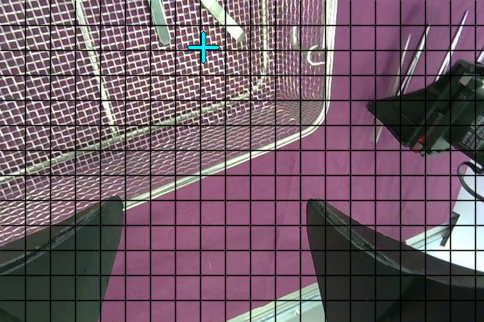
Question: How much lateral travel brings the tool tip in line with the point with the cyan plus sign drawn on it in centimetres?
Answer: left by 1.7cm

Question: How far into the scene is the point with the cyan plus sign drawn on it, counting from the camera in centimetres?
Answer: 28.3cm

